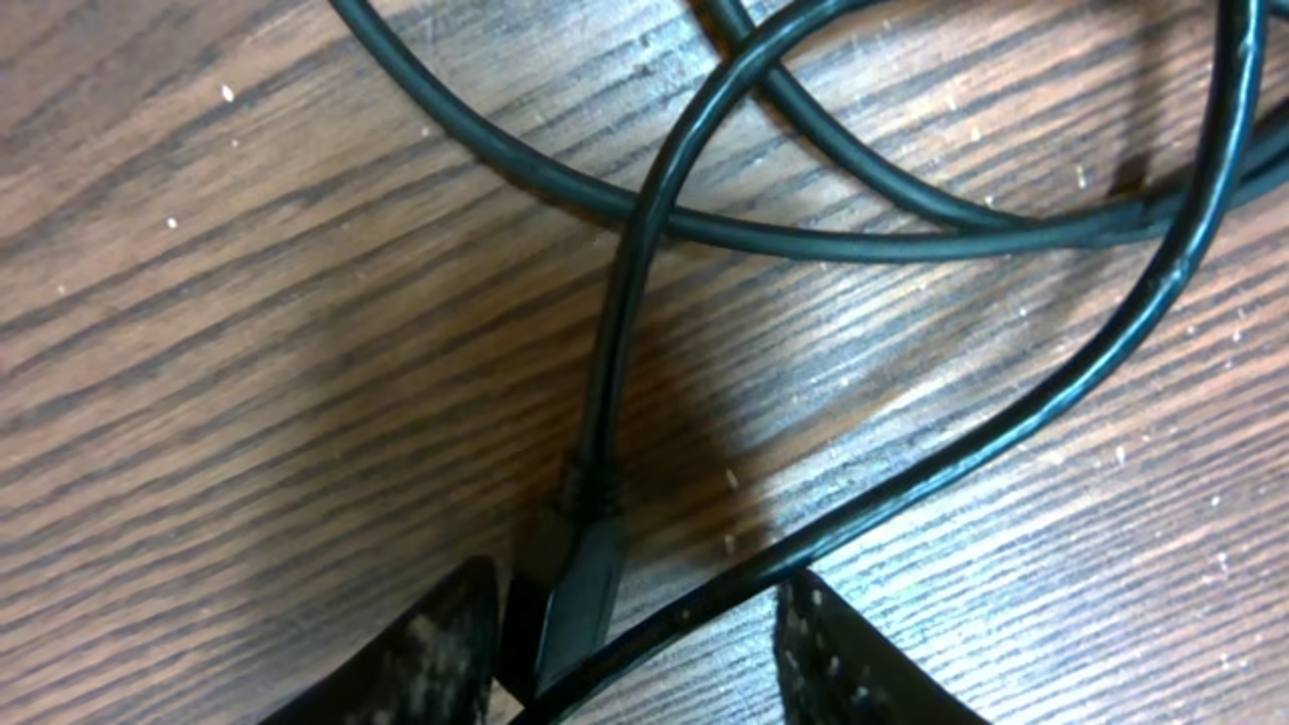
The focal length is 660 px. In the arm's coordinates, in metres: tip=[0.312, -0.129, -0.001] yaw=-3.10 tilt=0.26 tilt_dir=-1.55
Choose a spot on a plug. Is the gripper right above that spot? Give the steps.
Plug: at (575, 585)
Going straight down, the gripper lands at: (640, 588)
Error right in the image ≈ -0.010 m
Error up in the image ≈ 0.004 m
Image right, in the arm's axes = (cos(yaw), sin(yaw)) = (cos(-3.10), sin(-3.10)) = (-0.999, -0.042)
Image up, in the arm's axes = (-sin(yaw), cos(yaw)) = (0.042, -0.999)
Move = error right × image right + error up × image up = -0.010 × (-0.999, -0.042) + 0.004 × (0.042, -0.999) = (0.010, -0.004) m
New position = tip + move = (0.312, -0.129) + (0.010, -0.004) = (0.322, -0.133) m
Distance to move = √(0.010² + (-0.004)²) = 0.011 m
Lined up (within 0.02 m)? 0.011 < 0.02, so yes
